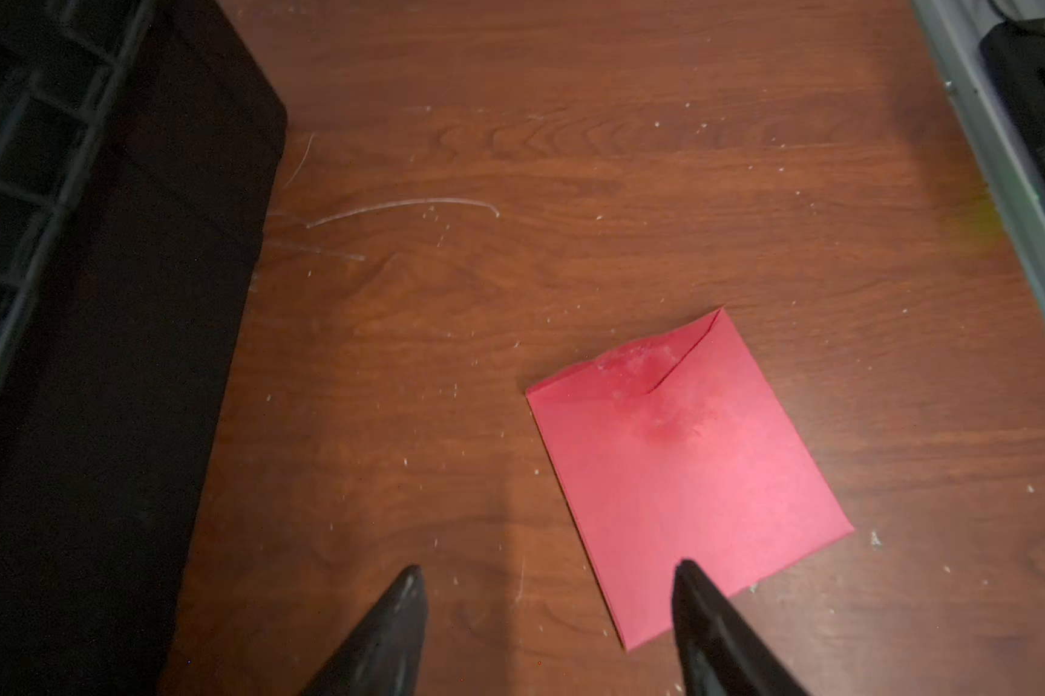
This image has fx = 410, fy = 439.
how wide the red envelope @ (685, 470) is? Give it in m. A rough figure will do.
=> I'd estimate 0.11 m.
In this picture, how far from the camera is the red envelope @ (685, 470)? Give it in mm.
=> Estimated at 191 mm.
